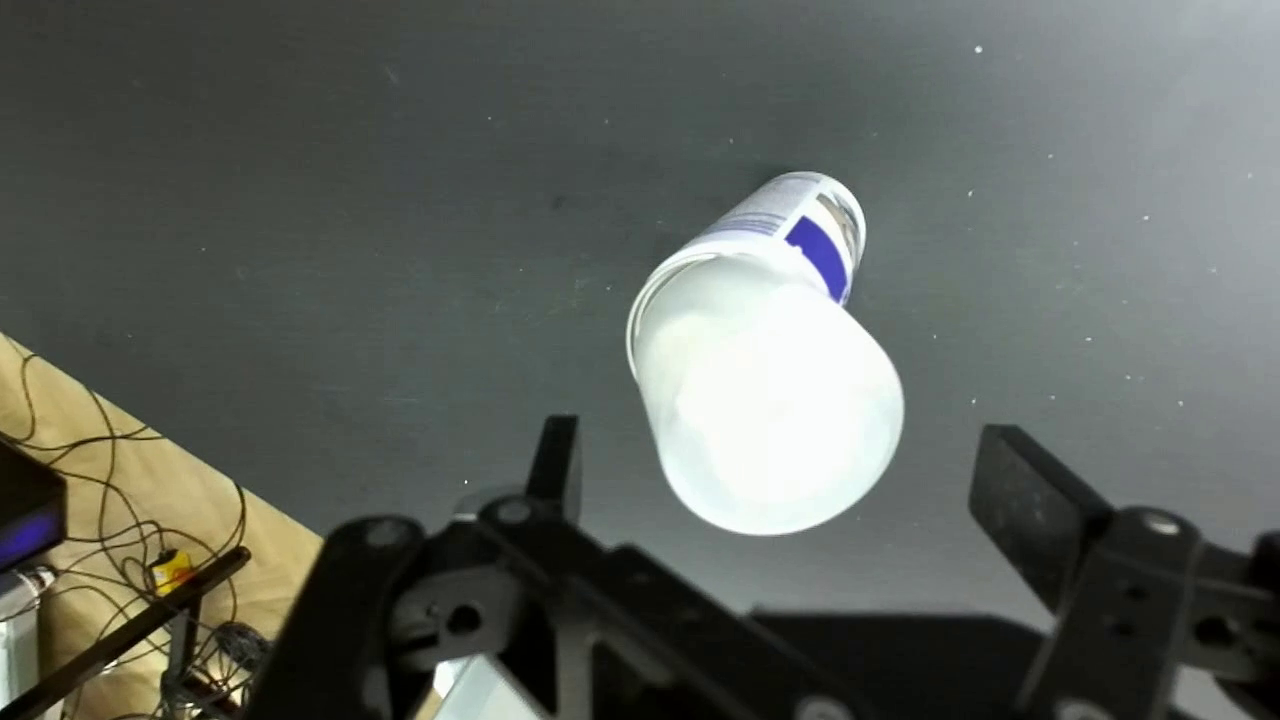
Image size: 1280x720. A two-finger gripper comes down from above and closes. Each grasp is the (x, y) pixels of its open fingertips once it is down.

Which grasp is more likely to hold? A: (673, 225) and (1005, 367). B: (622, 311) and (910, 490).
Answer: B

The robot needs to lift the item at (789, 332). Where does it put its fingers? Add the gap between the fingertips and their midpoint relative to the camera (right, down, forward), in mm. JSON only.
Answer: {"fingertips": [[627, 396], [917, 314]], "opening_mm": 82, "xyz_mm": [30, -1, 193]}

